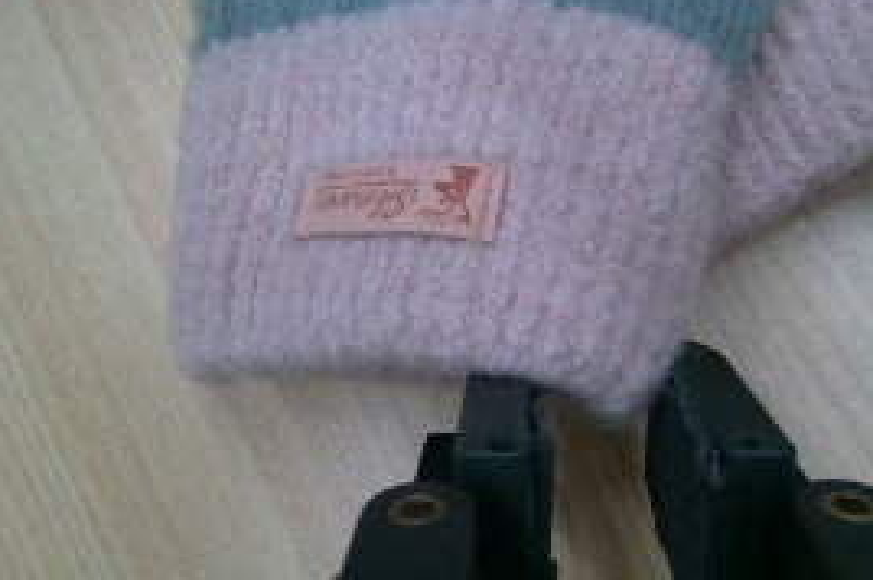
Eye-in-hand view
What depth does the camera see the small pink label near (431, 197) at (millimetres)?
It's about 100 millimetres away.

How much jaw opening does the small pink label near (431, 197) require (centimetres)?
I'd say 1.1 centimetres.

